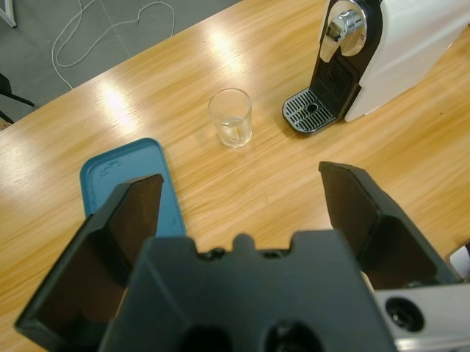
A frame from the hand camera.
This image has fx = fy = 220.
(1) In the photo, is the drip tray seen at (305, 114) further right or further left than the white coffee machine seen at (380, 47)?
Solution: left
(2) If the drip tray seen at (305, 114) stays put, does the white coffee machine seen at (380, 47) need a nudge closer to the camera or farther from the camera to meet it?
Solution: farther
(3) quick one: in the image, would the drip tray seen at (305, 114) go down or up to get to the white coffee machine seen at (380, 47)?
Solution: up
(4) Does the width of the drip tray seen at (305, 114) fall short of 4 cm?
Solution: no
